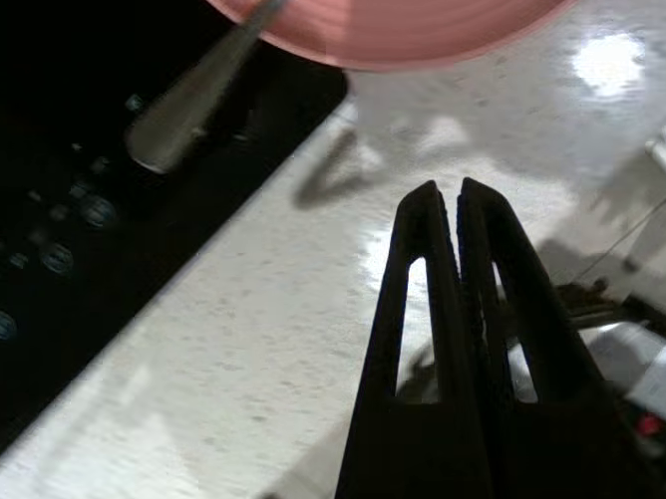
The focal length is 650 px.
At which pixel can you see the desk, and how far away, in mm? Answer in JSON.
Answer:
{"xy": [610, 66], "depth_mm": 235}

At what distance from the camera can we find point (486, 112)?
0.246 m

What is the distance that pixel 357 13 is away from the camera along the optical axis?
0.236 metres

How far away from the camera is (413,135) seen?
25.4 centimetres

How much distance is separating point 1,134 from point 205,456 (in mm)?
171

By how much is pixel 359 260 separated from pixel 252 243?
46 mm

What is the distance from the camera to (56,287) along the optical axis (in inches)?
11.49

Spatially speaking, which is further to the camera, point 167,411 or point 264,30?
point 167,411

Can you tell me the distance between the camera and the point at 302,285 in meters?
0.281

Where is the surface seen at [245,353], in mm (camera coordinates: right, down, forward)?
(-39, 47, 295)

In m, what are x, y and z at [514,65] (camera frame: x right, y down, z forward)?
(0.069, -0.070, 0.239)

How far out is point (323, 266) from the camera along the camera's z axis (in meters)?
0.277

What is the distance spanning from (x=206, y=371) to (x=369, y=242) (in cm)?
9.9

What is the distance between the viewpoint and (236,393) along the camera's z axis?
302 mm

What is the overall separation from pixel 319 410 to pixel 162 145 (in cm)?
13.9

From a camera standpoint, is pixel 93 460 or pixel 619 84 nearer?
pixel 619 84

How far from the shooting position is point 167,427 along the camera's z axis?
1.025 feet
